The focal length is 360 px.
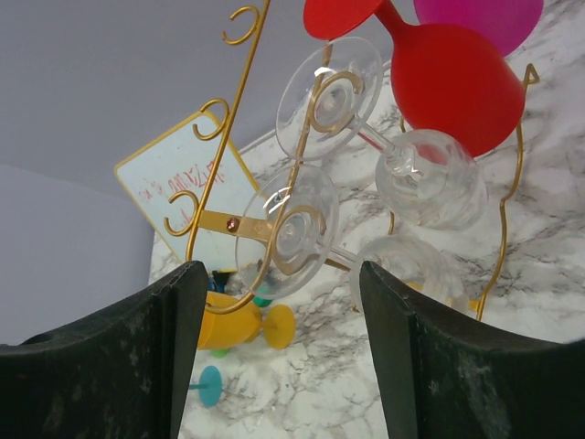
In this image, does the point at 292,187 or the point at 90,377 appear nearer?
the point at 90,377

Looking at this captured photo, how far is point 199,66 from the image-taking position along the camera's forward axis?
60.8cm

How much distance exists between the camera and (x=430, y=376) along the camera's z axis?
0.227ft

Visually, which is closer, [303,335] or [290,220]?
[290,220]

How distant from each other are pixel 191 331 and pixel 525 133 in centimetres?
46.9

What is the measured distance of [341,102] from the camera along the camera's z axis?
0.184m

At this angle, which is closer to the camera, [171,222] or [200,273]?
[200,273]

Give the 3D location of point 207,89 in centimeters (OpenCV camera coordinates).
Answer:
(-16.2, -24.6, 66.2)

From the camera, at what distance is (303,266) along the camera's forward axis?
168mm

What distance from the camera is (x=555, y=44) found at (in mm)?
440

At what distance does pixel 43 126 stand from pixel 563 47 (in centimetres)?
89.1

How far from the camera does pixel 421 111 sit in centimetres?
26.0

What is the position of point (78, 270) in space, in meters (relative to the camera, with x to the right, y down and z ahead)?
(-0.556, 0.123, 0.909)

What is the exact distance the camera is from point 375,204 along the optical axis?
0.556 m

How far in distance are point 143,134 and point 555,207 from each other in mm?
747

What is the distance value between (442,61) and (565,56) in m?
0.312

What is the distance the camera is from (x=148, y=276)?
1044 mm

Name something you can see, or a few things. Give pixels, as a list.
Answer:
- red glass (444,78)
- magenta glass (480,14)
